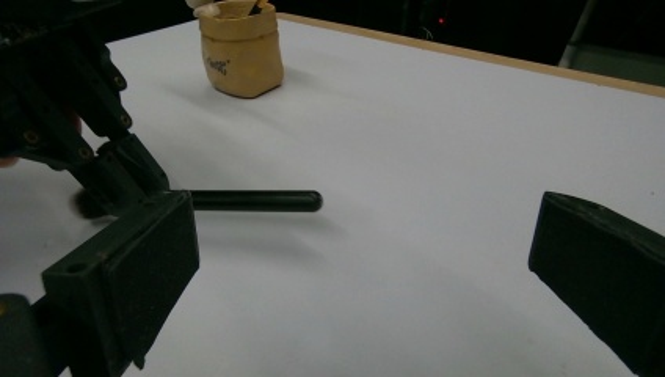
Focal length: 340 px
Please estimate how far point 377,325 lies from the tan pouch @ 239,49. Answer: 27.2 cm
